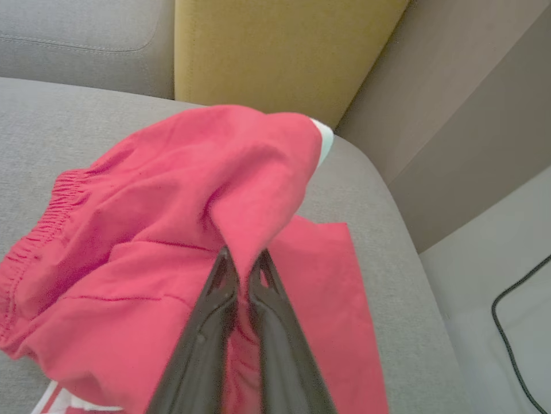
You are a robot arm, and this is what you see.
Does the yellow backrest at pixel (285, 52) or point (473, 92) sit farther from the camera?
The yellow backrest at pixel (285, 52), it's more distant.
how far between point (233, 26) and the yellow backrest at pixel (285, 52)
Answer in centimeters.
My estimate is 7.9 centimeters.
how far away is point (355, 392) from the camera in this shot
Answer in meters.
About 0.185 meters from the camera.
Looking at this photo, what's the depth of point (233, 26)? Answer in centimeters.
The depth is 37.9 centimeters.
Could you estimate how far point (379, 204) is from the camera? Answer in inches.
It's roughly 14.3 inches from the lens.
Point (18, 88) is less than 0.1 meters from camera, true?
No.
